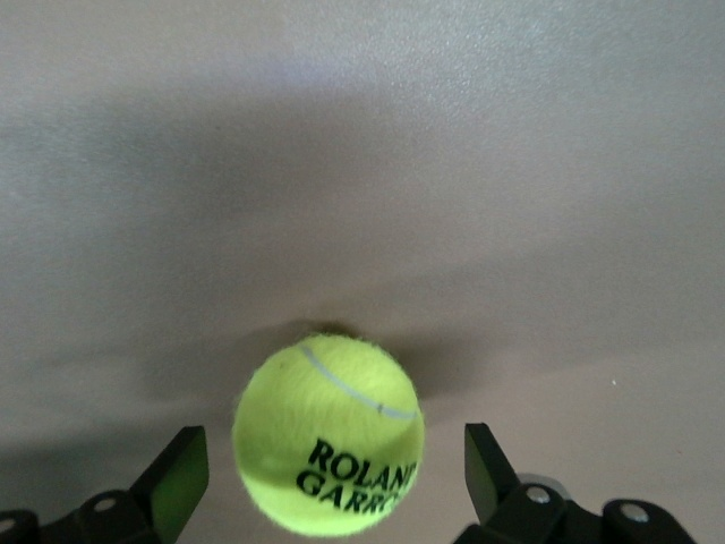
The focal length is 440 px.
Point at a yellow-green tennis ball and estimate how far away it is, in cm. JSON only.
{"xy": [329, 433], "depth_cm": 13.3}
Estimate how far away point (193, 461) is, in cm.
13.8
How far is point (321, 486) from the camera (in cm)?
13.1
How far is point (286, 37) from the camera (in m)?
0.141
